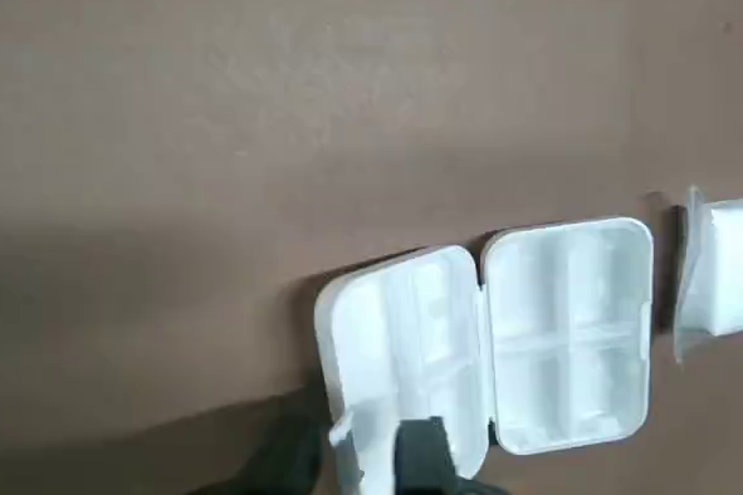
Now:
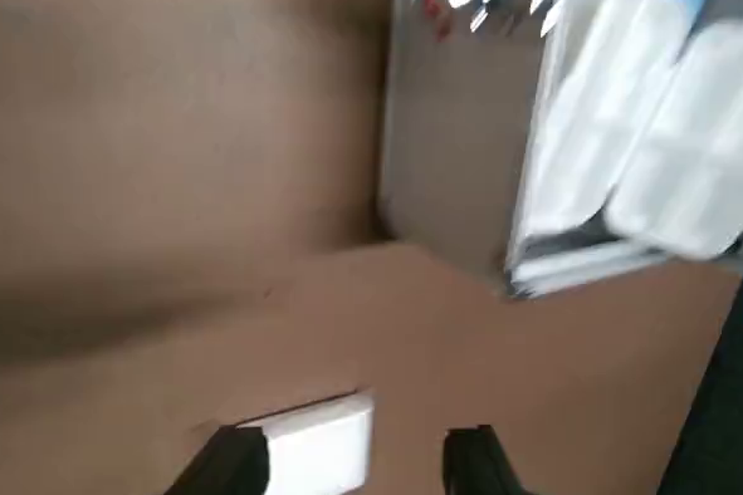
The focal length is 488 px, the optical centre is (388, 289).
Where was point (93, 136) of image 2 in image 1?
out of view
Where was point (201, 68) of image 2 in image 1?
out of view
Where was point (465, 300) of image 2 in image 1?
out of view
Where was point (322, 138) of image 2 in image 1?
out of view
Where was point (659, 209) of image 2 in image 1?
out of view
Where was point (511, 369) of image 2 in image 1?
out of view
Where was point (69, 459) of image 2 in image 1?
[554, 197]
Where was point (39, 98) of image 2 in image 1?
out of view
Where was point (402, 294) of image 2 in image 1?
out of view
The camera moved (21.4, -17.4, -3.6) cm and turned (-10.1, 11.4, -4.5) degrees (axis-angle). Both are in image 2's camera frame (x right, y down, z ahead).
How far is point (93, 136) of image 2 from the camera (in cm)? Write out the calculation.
Match in image 1: out of view, so can't triangulate
Depth ≈ 21.4 cm
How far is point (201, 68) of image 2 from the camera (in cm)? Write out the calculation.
Match in image 1: out of view, so can't triangulate
Depth ≈ 22.7 cm
